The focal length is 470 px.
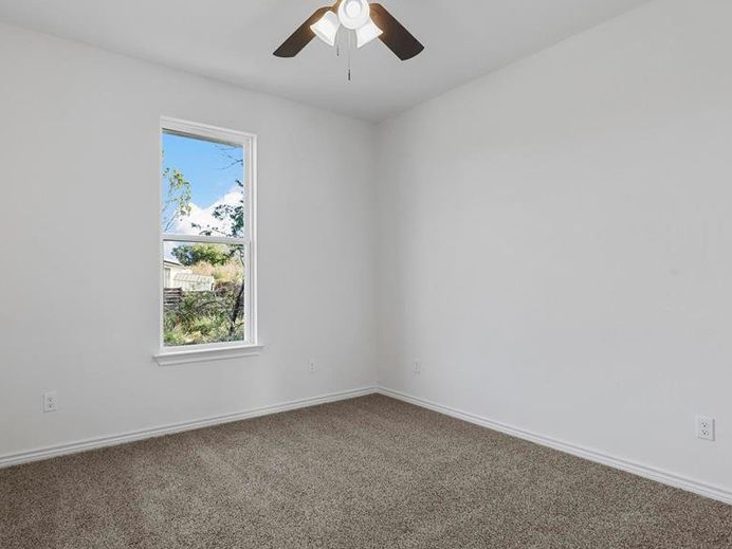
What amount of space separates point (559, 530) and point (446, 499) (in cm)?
50

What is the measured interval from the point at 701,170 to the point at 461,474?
2021 millimetres

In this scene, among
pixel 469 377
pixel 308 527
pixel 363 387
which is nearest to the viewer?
pixel 308 527

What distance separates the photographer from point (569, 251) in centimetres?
310

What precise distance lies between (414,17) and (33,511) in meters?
3.25

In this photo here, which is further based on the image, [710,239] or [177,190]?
[177,190]

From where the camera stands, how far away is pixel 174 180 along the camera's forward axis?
3.38 metres

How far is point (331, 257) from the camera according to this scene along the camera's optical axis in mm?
4227

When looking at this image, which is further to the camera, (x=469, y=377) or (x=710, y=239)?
(x=469, y=377)

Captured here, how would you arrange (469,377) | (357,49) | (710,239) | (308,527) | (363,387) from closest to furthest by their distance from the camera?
(308,527)
(710,239)
(357,49)
(469,377)
(363,387)

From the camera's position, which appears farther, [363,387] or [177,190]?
[363,387]

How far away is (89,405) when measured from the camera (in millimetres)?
2873

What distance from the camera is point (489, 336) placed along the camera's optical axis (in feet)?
11.7

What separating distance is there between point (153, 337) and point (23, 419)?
88 cm

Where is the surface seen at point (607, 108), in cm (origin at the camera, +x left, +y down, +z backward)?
(-141, -98, -292)

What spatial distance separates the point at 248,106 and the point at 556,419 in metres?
3.17

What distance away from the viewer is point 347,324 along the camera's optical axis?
171 inches

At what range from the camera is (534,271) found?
10.8ft

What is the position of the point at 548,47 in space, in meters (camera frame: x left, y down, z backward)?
(-1.17, -1.48, -3.18)

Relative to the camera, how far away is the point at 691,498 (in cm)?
250

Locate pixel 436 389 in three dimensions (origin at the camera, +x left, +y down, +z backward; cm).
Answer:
(-57, 95, -397)

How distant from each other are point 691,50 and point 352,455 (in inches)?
114

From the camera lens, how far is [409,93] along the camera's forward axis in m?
3.88
